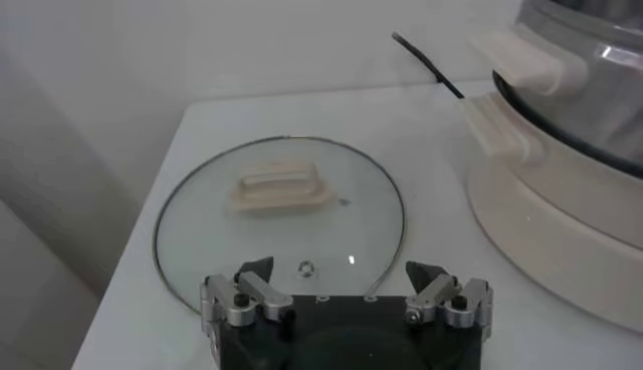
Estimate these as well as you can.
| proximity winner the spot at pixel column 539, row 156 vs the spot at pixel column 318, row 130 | spot at pixel column 539, row 156 |
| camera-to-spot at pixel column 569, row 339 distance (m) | 0.273 |
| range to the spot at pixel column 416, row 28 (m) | 0.536 |
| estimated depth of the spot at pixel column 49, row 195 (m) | 0.669 |
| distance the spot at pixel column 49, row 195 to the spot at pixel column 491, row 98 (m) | 0.810 |
